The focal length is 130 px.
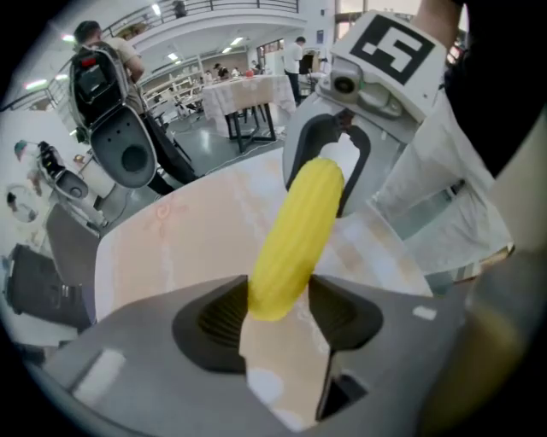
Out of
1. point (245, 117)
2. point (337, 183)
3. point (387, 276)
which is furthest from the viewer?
point (245, 117)

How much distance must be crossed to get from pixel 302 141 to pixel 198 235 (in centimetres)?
19.7

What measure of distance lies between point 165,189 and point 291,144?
3.984ft

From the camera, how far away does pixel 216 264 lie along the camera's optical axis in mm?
163

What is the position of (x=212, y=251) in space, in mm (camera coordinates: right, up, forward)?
(-91, -57, 172)

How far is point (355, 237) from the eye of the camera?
0.565 ft

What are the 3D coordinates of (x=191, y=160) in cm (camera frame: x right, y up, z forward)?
(-109.2, 68.4, 143.1)

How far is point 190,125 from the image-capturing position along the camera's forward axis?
2186 mm

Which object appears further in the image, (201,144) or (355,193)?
(201,144)

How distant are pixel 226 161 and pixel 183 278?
1426 mm

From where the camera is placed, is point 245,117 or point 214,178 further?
point 245,117

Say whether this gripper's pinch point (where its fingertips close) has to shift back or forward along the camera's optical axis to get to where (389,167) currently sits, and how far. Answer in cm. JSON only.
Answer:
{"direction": "back", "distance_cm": 2.2}

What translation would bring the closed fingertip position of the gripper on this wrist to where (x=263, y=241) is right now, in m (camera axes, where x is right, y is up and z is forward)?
(-0.024, 0.012, 0.068)

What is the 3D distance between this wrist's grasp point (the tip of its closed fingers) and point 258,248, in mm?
71

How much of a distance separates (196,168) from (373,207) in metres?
1.66

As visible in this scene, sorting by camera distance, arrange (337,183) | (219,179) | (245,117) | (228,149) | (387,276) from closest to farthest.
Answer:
(337,183) < (387,276) < (219,179) < (228,149) < (245,117)

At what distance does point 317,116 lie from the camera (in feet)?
0.35

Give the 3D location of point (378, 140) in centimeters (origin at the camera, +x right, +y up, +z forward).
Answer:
(9.3, 6.5, 8.8)

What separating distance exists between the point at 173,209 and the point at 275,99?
4.421ft

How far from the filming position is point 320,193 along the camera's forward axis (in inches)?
4.04

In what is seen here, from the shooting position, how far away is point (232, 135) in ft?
5.41

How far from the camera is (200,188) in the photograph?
0.769 feet

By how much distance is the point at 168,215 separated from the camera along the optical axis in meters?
0.20

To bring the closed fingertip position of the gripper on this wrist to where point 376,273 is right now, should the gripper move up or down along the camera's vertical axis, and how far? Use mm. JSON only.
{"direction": "down", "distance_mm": 33}

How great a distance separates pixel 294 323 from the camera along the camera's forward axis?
0.12 m

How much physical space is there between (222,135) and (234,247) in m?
1.18

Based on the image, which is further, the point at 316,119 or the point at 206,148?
the point at 206,148
